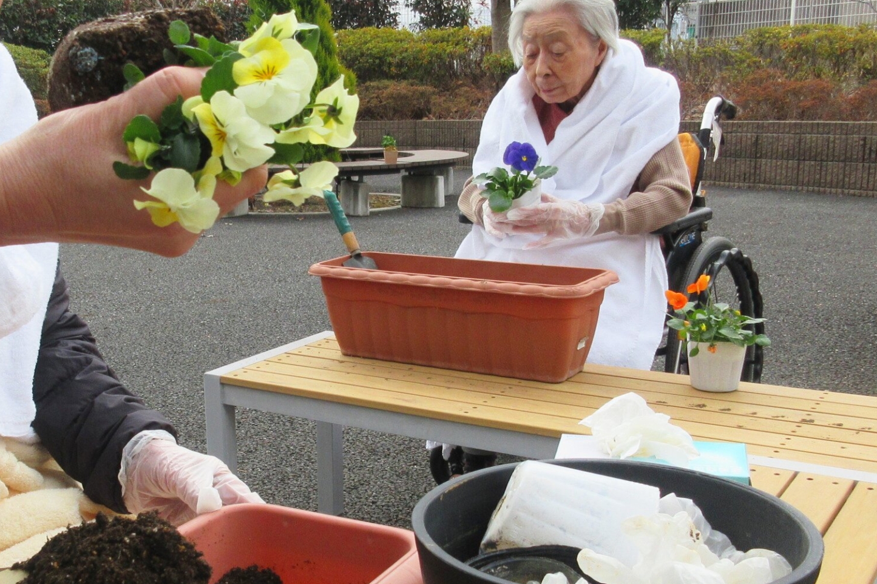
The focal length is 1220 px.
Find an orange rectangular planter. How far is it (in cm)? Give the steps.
Location: (466, 313)
Edges: (326, 301), (593, 322)
Size in the image = sqrt((593 - 326)**2 + (322 - 301)**2) = 268 px
Actual size ~ 51.0 cm
Depth = focal length * actual size / size in the image = 1220 * 51.0 / 268 = 232.2 cm
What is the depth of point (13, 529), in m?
1.464
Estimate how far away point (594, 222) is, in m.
3.067
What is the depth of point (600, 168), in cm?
325.1
